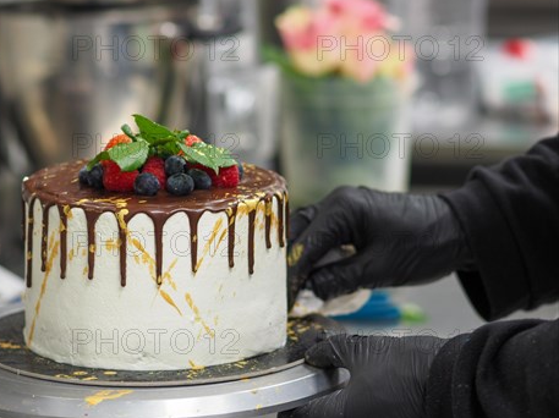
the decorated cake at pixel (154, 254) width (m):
0.17
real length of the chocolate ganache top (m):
0.18
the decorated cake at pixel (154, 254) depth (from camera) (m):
1.21
